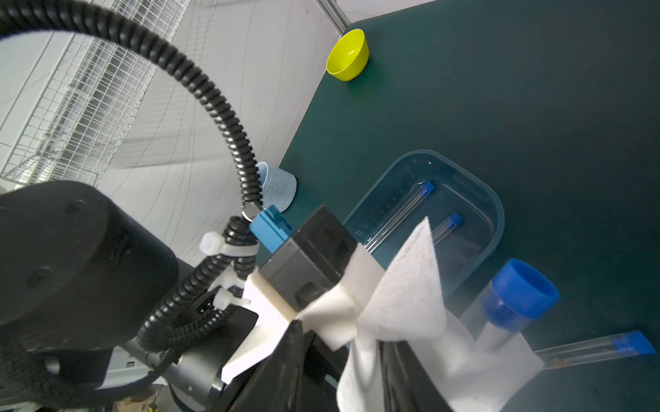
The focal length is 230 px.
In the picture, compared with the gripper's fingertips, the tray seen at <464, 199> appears higher.
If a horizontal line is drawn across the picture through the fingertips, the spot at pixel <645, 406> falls below it.
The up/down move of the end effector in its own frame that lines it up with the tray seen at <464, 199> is 0.052 metres down.
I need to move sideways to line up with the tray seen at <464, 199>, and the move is 0.174 metres right.
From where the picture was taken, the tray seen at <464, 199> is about 0.319 metres away.
